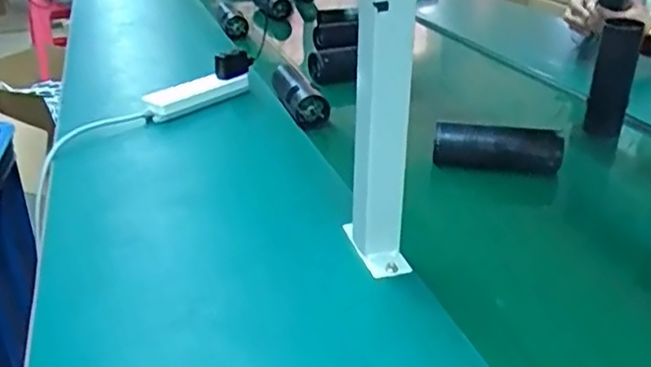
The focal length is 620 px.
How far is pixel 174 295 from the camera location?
56.7cm

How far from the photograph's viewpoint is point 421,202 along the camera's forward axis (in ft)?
2.92

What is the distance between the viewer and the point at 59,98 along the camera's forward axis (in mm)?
2168

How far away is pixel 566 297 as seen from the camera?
3.105ft

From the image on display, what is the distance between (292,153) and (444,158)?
0.711 feet

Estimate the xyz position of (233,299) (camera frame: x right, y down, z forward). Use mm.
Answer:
(-82, 103, 547)

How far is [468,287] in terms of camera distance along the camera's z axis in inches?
38.74

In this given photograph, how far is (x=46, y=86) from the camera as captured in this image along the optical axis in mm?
2226

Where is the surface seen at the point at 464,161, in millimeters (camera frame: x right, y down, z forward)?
(184, -30, 820)

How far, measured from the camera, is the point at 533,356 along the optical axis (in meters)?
1.00

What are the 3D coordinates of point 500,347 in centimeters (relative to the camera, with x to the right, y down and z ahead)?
(28.8, 27.0, 101.6)

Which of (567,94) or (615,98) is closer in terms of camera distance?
(615,98)

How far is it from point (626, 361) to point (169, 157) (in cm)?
74.1

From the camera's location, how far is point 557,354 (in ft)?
3.23

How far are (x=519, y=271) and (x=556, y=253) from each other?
62mm

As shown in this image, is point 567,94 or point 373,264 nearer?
point 373,264

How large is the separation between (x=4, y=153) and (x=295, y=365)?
0.57 meters

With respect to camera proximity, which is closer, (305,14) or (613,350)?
(613,350)

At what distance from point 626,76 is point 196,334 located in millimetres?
700

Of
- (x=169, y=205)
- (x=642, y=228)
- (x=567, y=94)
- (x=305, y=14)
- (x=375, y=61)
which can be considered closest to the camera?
(x=375, y=61)

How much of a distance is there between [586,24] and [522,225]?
519 millimetres

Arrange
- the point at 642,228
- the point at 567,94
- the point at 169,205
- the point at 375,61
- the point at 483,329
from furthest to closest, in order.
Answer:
the point at 567,94
the point at 483,329
the point at 642,228
the point at 169,205
the point at 375,61

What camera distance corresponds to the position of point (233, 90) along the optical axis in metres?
1.01
